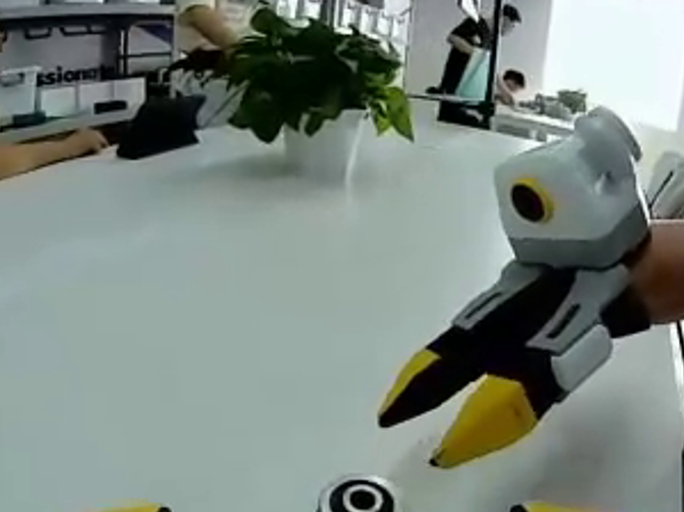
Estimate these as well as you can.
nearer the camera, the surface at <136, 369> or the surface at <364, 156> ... the surface at <136, 369>
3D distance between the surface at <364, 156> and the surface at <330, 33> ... 345 millimeters
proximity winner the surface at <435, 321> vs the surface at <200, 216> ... the surface at <435, 321>
